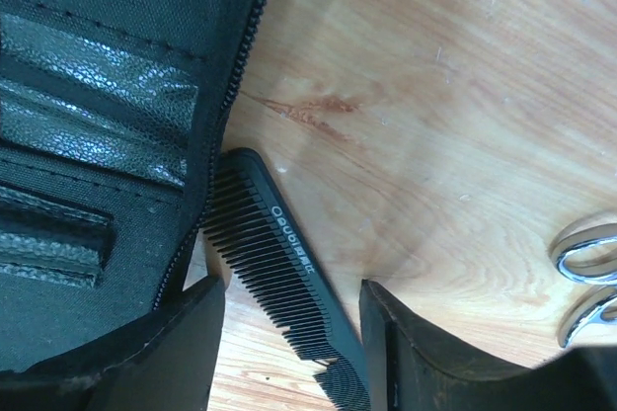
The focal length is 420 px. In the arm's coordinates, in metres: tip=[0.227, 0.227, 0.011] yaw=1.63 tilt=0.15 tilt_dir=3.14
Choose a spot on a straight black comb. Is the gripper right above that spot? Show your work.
Straight black comb: pixel (251, 229)
Where the gripper would land: (289, 285)
Gap right in the picture ≈ -0.010 m
Gap up in the picture ≈ 0.027 m
Picture right, in the arm's axes = (cos(yaw), sin(yaw)) = (cos(1.63), sin(1.63)) = (-0.059, 0.998)
Picture up, in the arm's axes = (-sin(yaw), cos(yaw)) = (-0.998, -0.059)
Move = gap right × picture right + gap up × picture up = -0.010 × (-0.059, 0.998) + 0.027 × (-0.998, -0.059) = (-0.026, -0.012) m
Target = tip + move = (0.227, 0.227) + (-0.026, -0.012) = (0.201, 0.215) m
Length of the move = √((-0.026)² + (-0.012)²) = 0.029 m
Lined up (within 0.02 m)? 0.029 ≥ 0.02, so no
